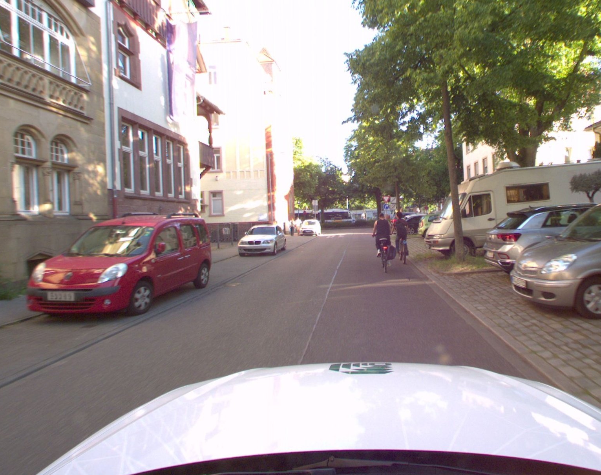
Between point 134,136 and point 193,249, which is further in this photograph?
point 134,136

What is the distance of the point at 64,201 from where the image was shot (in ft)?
38.0

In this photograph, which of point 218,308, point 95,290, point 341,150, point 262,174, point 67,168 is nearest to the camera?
point 95,290

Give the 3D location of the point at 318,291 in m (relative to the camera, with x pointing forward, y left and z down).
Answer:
(8.38, -0.45, 1.15)

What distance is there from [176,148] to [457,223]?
43.2 feet

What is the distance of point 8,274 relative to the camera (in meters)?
9.32

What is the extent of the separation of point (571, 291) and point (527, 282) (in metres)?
0.64

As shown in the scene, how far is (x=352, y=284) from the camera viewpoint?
29.7 ft

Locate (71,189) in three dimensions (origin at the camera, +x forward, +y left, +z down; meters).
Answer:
(11.52, 6.20, -1.36)

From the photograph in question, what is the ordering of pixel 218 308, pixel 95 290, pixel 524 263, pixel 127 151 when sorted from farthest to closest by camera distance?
pixel 127 151, pixel 218 308, pixel 95 290, pixel 524 263

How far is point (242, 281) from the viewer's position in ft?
36.2

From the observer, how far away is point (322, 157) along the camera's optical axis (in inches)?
2294

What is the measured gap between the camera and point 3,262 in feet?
30.2

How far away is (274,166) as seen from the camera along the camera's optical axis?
35.9 meters

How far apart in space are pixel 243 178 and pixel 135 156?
21610mm

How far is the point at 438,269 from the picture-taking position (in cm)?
1011

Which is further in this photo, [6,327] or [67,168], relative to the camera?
[67,168]

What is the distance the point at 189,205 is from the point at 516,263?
15.2 meters

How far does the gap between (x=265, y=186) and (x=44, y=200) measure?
2543 centimetres

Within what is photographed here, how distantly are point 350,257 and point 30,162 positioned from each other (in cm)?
1018

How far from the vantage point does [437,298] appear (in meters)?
7.09

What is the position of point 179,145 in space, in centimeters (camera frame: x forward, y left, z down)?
(1793, 529, -411)

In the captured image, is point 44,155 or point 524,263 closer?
point 524,263
